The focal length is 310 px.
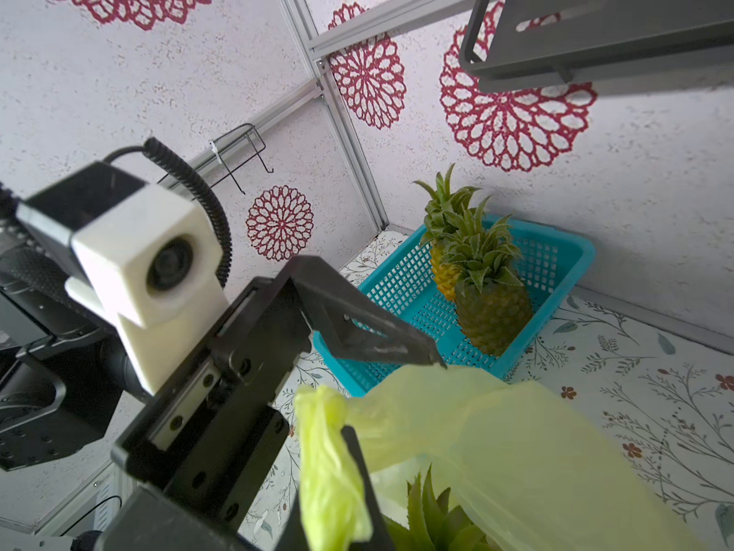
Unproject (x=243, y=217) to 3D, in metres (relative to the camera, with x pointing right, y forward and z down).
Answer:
(-0.276, 0.656, -0.120)

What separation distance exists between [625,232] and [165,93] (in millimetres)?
740

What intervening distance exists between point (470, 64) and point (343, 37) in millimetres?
326

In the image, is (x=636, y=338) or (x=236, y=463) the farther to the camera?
(x=636, y=338)

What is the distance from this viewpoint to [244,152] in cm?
59.3

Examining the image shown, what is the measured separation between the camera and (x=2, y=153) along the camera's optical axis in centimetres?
40.4

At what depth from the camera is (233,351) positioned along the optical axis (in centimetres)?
12.3

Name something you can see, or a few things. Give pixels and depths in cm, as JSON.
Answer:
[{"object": "teal basket", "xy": [566, 257], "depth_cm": 46.5}]

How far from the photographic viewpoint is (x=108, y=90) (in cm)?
45.7

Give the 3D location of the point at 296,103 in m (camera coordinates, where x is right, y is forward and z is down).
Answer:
(-0.150, 0.624, -0.334)

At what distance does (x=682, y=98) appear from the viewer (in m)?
0.33

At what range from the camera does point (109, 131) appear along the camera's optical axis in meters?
0.47

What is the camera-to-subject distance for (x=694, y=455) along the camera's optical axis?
0.35 meters

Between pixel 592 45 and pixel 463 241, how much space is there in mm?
204

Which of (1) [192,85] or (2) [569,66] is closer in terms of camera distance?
(2) [569,66]

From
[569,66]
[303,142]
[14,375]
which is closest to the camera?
[14,375]

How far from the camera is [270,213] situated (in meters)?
0.69

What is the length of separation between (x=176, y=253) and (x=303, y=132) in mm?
666
